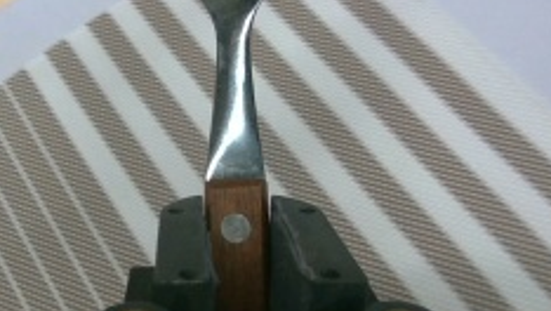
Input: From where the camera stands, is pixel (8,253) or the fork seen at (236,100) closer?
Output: the fork seen at (236,100)
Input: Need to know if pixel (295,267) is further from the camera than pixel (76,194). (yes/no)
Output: no
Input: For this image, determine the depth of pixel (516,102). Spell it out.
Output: twenty-one centimetres
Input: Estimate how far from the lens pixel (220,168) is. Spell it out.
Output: ten centimetres
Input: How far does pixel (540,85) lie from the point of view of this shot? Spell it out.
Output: twenty-one centimetres
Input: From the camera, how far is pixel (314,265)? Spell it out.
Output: eight centimetres
